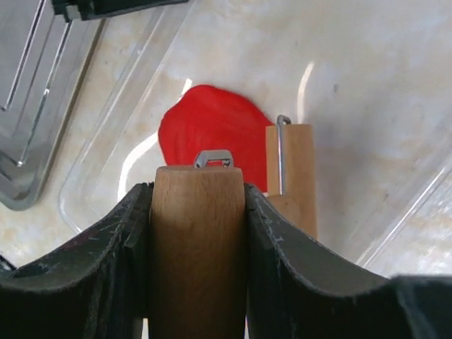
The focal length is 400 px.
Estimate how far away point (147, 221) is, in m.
0.113
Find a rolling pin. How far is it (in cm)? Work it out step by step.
Position in the image: (197, 252)
Edges: (151, 258), (246, 261)
Span in the image = sqrt((246 - 151)^2 + (261 - 258)^2) = 95 px
True span ≈ 2.6 cm
Distance from the camera = focal length * true span / span in the image = 400 * 2.6 / 95 = 10.9 cm
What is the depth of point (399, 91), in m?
0.271
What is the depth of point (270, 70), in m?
0.309
